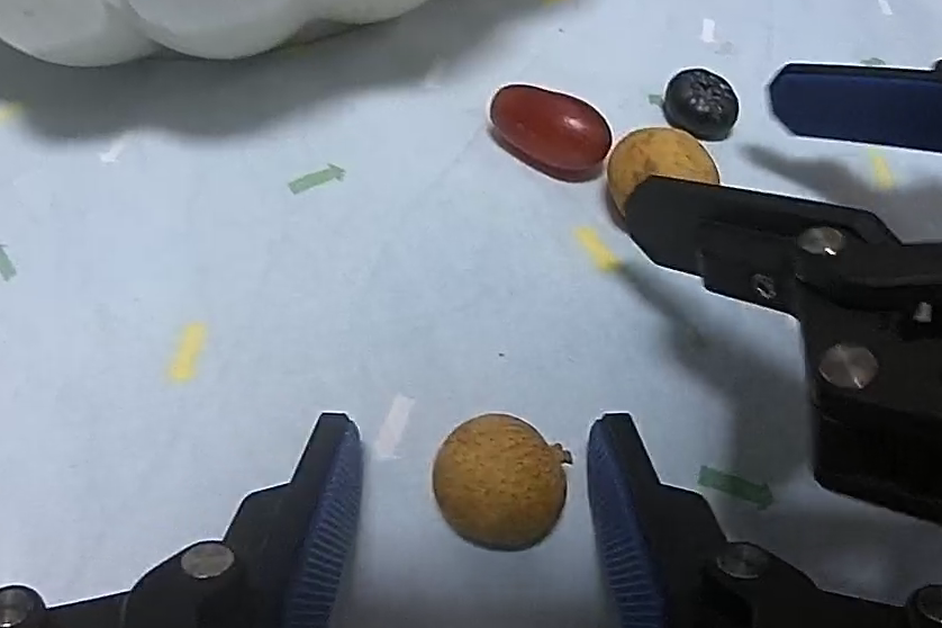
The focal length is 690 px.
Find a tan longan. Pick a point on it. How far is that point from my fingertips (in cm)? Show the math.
Where the fingertips would meet: pixel (472, 435), depth ≈ 13.1 cm
Tan longan: pixel (499, 478), depth ≈ 10.7 cm
Forward = object depth − fingertip depth = 10.7 − 13.1 = -2.4 cm
Right of the fingertips ≈ 0.4 cm
Down from the fingertips ≈ 0.1 cm
Straight-line distance = √(forward² + right² + down²) = √((-2.4)² + 0.4² + 0.1²) = 2.4 cm
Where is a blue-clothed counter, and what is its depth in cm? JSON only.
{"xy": [88, 278], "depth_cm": 15.1}
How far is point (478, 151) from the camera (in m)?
0.180
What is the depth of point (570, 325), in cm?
14.7
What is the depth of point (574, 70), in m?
0.203
